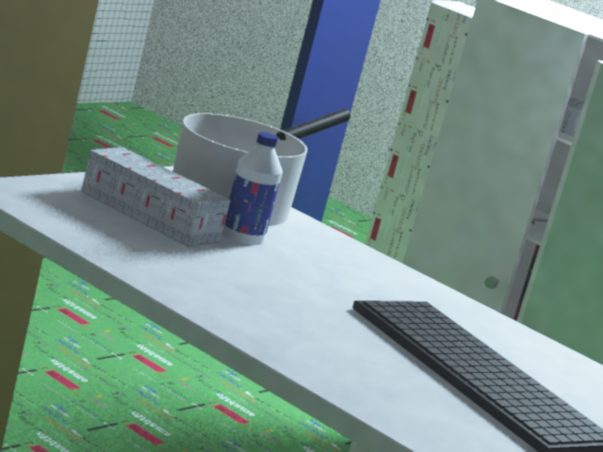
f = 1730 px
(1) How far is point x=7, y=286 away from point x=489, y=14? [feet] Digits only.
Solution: 3.7
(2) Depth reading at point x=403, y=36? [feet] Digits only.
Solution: 18.4
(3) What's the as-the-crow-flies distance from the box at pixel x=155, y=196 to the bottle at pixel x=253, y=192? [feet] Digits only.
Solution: 0.5
